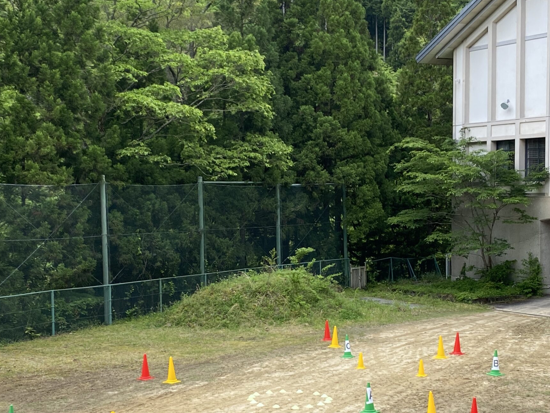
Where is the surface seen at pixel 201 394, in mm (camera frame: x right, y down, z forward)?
(-1469, 3764, 17089)

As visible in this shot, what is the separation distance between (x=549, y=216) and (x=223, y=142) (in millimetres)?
12566

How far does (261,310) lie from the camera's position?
86.8 feet

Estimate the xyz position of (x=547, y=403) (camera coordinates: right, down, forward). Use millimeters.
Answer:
(5156, 3733, 16311)

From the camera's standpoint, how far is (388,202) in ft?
121

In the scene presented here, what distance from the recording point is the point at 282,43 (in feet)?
120

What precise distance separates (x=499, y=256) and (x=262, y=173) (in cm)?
1026

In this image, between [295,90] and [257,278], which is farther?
[295,90]

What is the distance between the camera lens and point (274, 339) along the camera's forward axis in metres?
23.9

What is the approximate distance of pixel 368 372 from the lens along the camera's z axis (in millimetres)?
19214

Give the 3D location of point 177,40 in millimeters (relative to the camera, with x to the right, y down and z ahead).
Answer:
(-3451, -5873, 30881)

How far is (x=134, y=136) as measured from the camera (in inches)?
1172

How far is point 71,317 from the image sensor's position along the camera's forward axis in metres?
25.6

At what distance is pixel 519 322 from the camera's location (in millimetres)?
27224

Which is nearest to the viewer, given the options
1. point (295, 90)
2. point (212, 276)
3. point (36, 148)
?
point (36, 148)

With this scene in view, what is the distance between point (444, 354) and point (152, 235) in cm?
1117

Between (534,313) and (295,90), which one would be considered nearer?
(534,313)

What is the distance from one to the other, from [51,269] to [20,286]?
1116mm

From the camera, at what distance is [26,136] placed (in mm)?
25304

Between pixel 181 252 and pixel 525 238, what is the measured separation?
13.8 meters

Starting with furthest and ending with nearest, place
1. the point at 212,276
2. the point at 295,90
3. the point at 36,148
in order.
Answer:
the point at 295,90
the point at 212,276
the point at 36,148

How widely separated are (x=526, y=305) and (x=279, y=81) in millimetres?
12817

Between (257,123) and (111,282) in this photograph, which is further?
(257,123)
